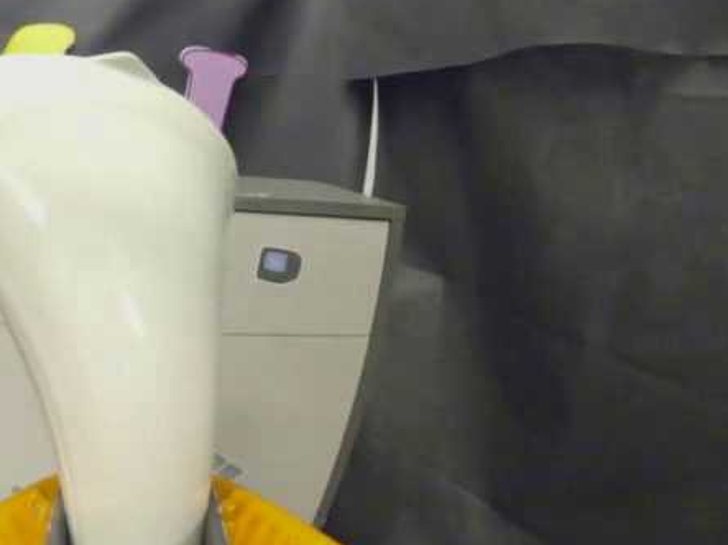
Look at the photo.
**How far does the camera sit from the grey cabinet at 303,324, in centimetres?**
59.4 cm

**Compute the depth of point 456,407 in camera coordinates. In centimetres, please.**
95.6 cm

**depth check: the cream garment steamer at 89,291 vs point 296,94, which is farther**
Point 296,94

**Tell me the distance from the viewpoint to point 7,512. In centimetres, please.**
9.2 cm

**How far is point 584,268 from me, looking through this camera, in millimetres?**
736 mm

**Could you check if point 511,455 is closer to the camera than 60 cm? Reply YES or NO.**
NO

